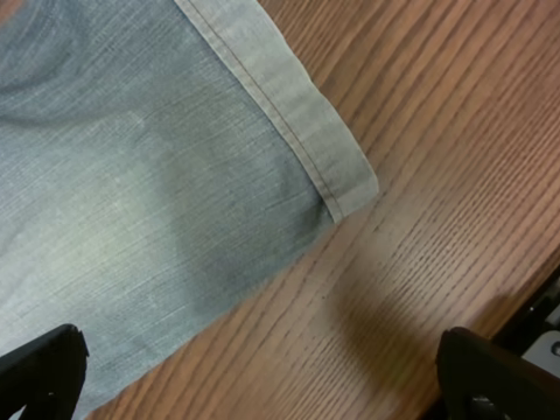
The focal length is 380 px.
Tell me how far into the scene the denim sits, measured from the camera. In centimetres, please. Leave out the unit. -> 21.9
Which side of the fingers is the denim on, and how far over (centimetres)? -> left by 7.8
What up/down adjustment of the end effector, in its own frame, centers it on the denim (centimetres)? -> up by 0.5
